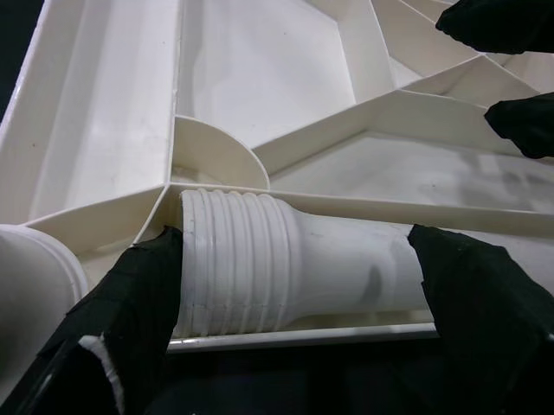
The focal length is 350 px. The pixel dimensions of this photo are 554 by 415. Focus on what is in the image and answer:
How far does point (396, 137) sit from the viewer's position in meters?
0.22

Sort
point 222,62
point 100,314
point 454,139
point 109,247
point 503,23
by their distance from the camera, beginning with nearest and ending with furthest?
point 100,314
point 109,247
point 503,23
point 222,62
point 454,139

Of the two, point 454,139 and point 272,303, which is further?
point 454,139

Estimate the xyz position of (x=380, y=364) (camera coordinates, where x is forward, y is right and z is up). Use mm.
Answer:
(151, 41, -67)

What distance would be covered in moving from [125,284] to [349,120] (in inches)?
6.19

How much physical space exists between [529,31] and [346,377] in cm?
17.2

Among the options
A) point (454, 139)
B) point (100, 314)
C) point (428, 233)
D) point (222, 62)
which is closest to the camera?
point (100, 314)

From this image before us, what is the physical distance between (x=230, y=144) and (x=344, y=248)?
0.210ft

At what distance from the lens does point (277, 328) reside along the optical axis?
0.364ft

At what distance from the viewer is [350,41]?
245mm

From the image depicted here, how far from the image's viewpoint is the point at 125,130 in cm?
15.1

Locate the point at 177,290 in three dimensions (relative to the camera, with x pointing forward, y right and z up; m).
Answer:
(0.085, -0.026, -0.020)

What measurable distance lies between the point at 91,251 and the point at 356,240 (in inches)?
3.68

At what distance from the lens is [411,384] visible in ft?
0.50

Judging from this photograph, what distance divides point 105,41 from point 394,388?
0.21 m

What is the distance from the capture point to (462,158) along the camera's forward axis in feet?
0.76

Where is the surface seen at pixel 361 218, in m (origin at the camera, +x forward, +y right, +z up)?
(0.153, 0.034, -0.004)

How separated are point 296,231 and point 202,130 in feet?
0.21

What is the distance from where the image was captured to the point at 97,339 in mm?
57

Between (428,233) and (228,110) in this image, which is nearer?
(428,233)

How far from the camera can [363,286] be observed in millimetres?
121

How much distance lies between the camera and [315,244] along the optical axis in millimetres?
113

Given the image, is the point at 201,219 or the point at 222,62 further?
the point at 222,62
